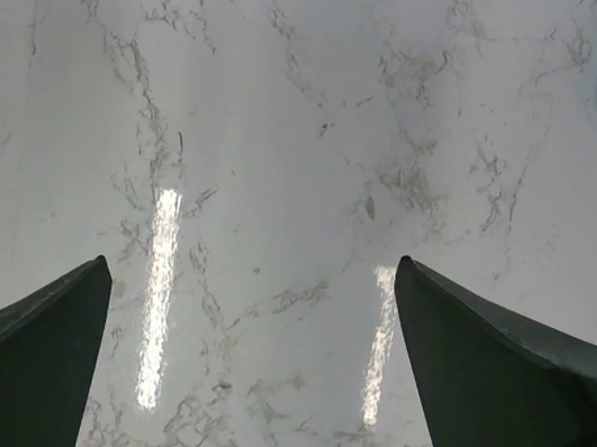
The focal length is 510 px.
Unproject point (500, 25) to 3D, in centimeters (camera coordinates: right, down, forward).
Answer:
(11.6, -11.4, 29.7)

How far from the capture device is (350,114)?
0.31 meters

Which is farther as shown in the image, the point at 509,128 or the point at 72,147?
the point at 72,147

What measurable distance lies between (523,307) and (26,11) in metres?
0.37

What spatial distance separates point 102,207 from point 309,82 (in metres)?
0.16

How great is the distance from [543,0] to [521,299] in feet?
0.56

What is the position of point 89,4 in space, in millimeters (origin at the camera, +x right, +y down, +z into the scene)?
(-138, -145, 322)

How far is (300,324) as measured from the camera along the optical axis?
1.069 ft

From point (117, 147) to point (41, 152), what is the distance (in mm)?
56

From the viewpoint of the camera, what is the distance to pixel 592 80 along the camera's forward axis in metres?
0.29

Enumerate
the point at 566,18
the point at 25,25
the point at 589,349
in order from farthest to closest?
the point at 25,25
the point at 566,18
the point at 589,349

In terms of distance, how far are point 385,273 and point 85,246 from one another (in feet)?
0.65

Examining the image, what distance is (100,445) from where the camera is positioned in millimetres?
349

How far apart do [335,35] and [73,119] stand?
0.591 ft

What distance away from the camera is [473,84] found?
302 mm

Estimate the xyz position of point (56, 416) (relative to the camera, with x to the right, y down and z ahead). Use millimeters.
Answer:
(-53, 42, 109)

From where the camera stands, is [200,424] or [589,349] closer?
[589,349]

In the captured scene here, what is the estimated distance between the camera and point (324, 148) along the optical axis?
1.031 feet

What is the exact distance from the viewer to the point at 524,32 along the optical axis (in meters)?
0.30

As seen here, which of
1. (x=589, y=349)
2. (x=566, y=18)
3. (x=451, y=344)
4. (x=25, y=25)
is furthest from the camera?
(x=25, y=25)

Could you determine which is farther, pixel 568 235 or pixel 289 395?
pixel 289 395

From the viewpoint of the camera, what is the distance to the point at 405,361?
0.32m

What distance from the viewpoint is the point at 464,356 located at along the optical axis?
106mm
